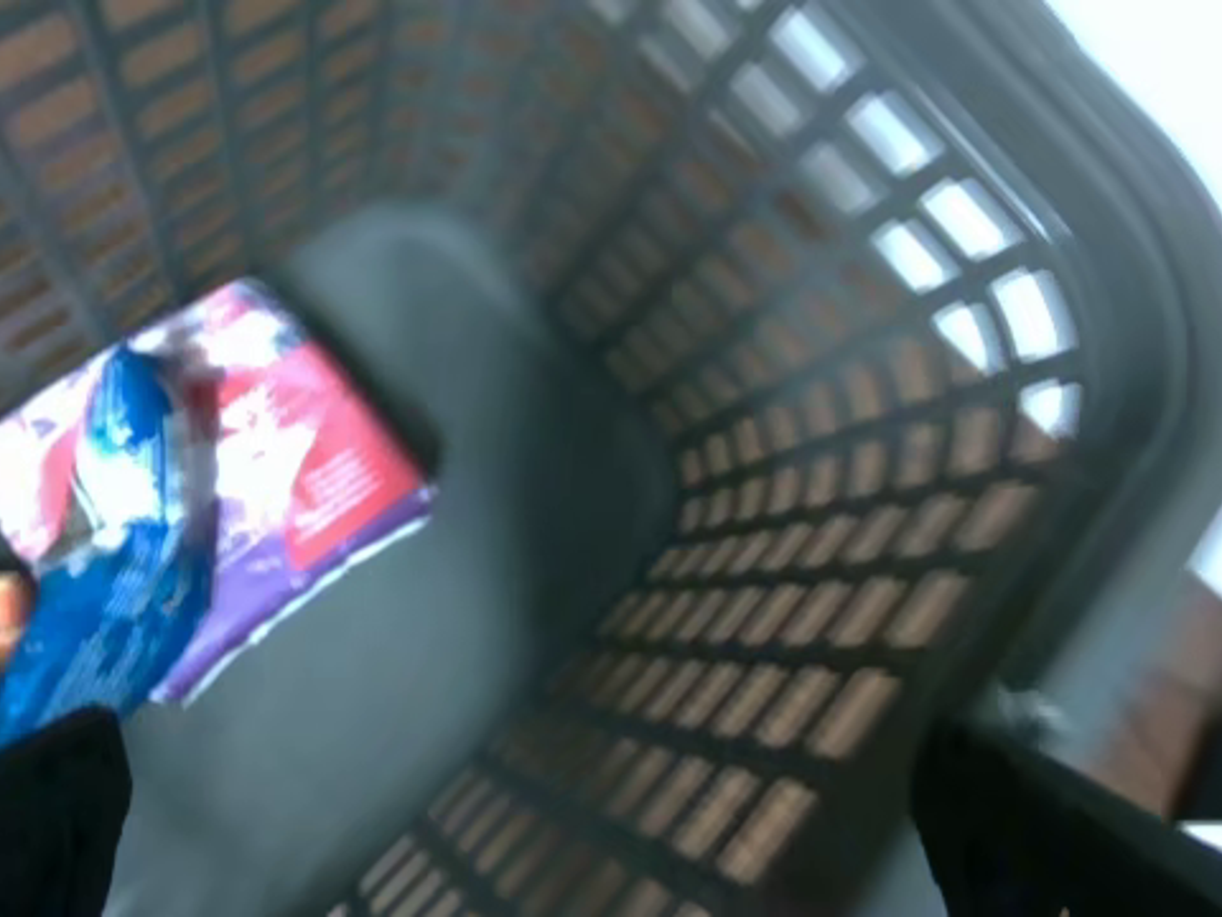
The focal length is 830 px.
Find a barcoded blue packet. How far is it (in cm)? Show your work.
Position in the image: (120, 602)
Edge pixels: (56, 555), (206, 604)
Span in pixels = sqrt((206 - 56)^2 + (604 - 555)^2) = 158 px
Physical span: about 5.3 cm
Depth = focal length * physical span / span in pixels = 830 * 5.3 / 158 = 27.8 cm
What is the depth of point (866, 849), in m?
0.166
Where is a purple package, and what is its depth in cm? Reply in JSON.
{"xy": [324, 495], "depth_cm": 32.7}
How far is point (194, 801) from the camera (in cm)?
34.1
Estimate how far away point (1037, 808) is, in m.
0.073
